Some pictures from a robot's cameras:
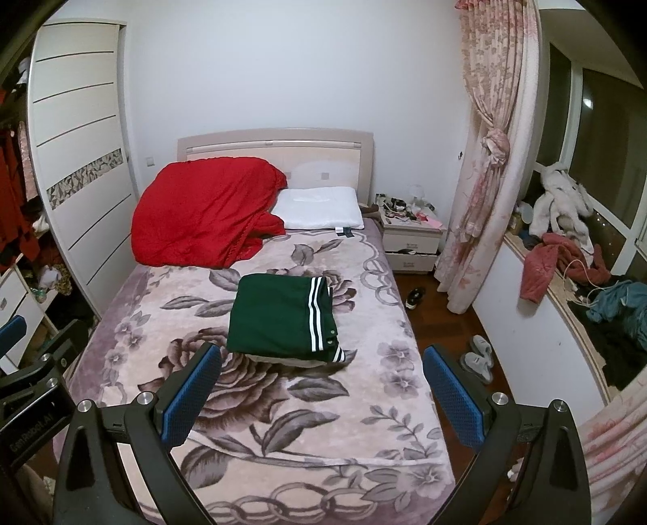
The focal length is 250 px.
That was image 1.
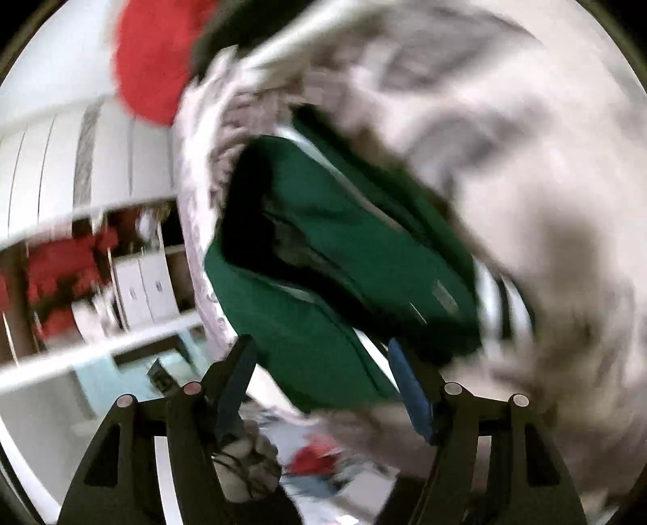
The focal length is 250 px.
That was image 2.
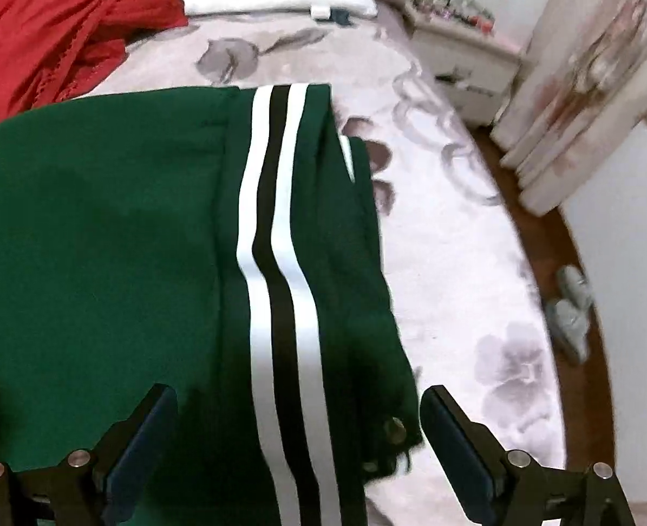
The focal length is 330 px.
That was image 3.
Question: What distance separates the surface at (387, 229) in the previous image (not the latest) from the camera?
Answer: around 17.8 cm

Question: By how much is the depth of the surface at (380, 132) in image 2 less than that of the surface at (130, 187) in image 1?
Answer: 136.1 cm

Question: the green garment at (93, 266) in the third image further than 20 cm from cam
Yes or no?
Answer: no

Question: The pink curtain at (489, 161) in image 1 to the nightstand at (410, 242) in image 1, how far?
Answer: around 81.7 cm

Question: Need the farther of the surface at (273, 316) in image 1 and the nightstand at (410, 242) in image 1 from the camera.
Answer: the nightstand at (410, 242) in image 1

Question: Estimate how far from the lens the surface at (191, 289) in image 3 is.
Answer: around 13.2 cm

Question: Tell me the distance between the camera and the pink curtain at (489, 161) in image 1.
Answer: around 98.3 cm

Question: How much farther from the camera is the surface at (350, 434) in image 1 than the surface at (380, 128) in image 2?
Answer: 42.2 cm

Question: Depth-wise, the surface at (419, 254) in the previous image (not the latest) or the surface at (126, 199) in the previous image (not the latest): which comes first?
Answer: the surface at (419, 254) in the previous image (not the latest)

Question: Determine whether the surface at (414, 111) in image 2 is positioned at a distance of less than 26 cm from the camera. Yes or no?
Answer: yes

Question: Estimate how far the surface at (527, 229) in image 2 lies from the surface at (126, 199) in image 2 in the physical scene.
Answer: around 169.3 cm

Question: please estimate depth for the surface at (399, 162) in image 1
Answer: around 163.0 cm

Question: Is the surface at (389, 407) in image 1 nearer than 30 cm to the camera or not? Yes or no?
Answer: no

